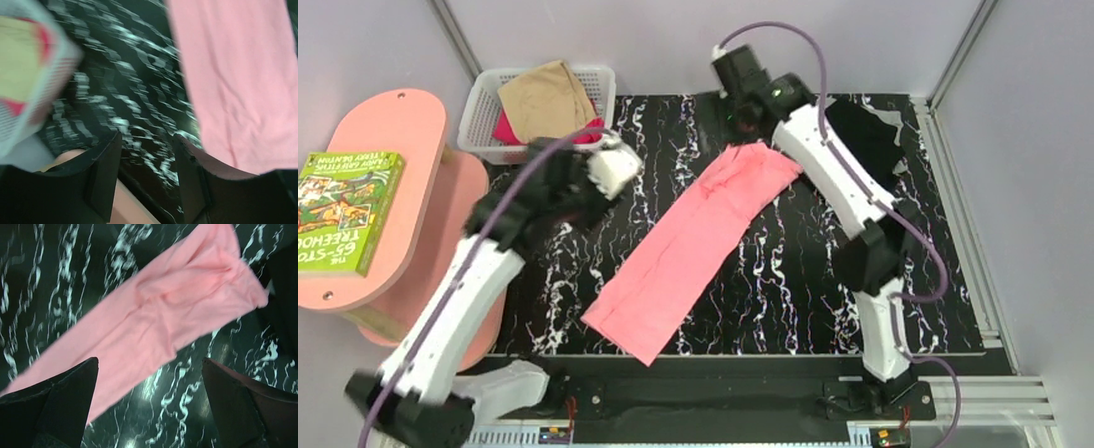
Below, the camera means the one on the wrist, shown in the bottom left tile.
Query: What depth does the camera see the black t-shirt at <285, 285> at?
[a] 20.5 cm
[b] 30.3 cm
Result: b
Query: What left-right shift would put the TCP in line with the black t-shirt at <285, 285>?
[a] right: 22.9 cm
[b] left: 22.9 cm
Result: a
